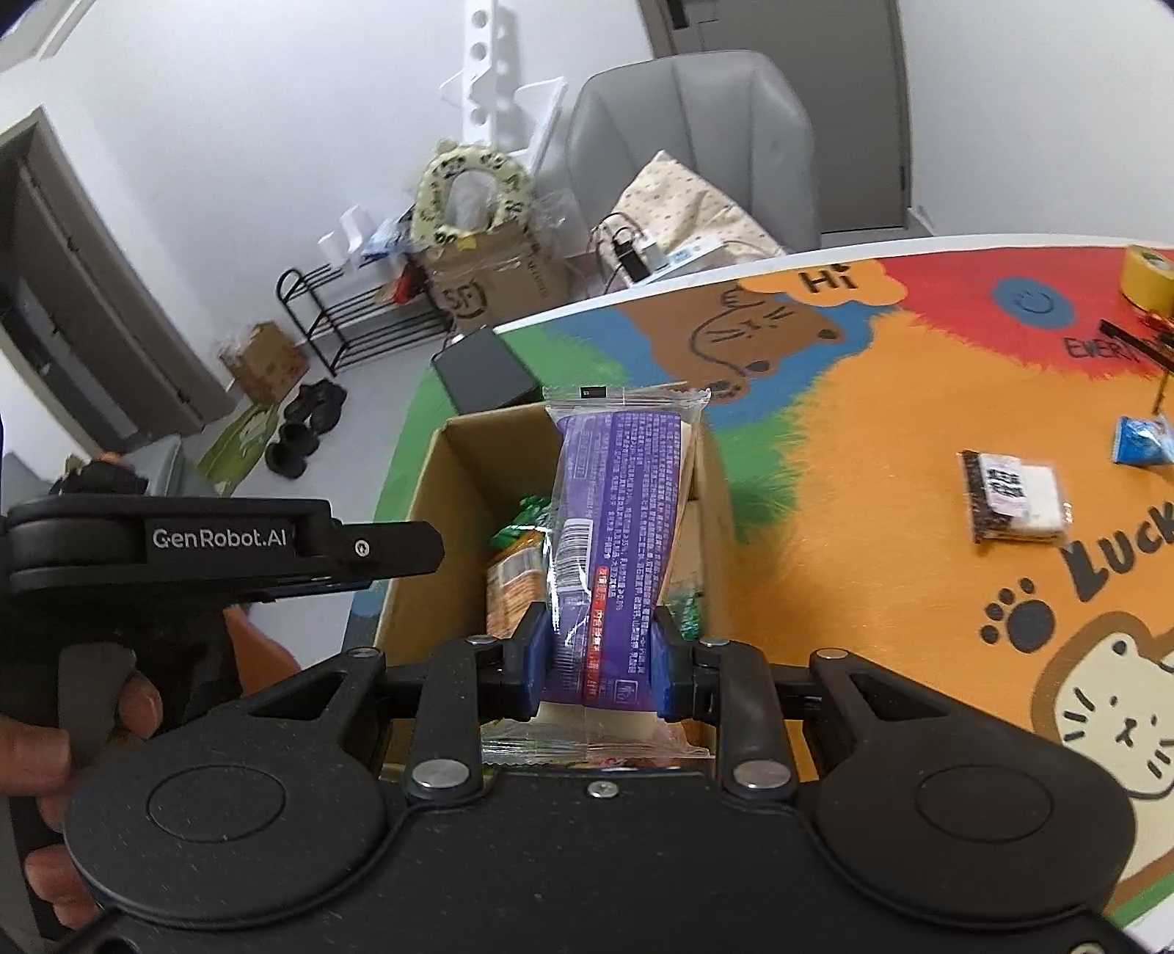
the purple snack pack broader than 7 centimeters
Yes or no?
No.
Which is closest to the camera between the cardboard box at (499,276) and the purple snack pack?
The purple snack pack.
